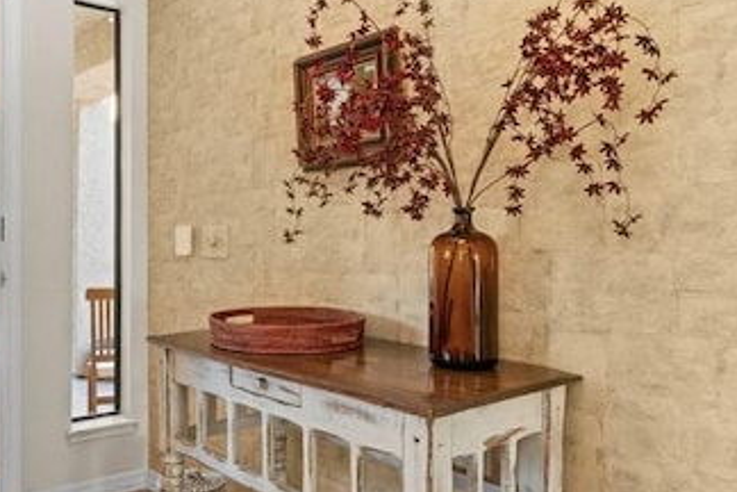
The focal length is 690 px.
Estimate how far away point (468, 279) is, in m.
1.50
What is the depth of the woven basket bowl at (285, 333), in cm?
174.1
